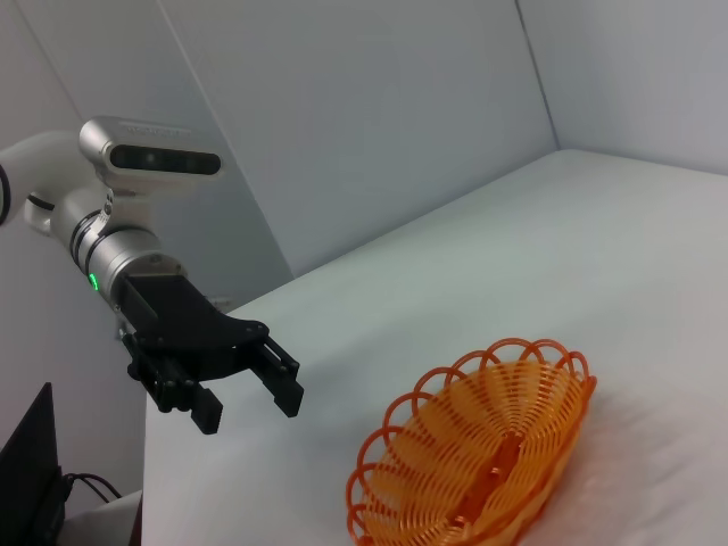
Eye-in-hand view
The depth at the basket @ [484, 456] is 42.5 cm.
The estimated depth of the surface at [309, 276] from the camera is 86.6 cm.
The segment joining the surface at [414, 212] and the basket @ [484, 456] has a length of 52.2 cm.
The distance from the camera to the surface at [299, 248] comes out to 88.9 cm.
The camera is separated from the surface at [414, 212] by 90.9 cm.
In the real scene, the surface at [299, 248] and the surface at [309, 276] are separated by 4.6 cm, point to point.
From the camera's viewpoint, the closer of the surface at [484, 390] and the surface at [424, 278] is the surface at [484, 390].
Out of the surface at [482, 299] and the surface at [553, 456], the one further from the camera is the surface at [482, 299].
